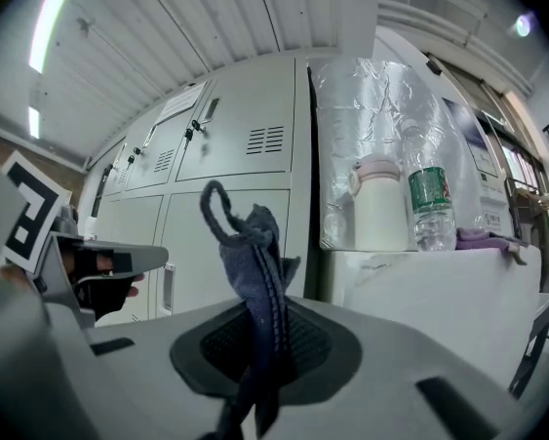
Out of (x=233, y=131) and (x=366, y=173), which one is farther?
(x=233, y=131)

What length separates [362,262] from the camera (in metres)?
0.122

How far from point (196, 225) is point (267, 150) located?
184mm

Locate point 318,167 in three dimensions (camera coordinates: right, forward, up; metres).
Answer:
(0.087, 0.279, 0.105)

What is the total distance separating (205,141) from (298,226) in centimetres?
28.0

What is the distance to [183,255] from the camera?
0.780 feet

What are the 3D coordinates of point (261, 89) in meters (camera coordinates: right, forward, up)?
(-0.028, 0.292, 0.321)

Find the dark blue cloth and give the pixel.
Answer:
[253, 255]

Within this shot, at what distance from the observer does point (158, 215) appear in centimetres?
27.8

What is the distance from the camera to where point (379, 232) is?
0.512 feet

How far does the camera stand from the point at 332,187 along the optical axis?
0.263 meters

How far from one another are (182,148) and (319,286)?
0.421 metres

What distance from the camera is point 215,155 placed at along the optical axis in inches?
10.68

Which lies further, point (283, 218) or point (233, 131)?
point (233, 131)

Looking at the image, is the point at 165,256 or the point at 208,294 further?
the point at 208,294

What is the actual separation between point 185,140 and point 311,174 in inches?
12.79

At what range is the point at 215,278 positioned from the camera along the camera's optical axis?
0.214m

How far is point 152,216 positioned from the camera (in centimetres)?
28.4
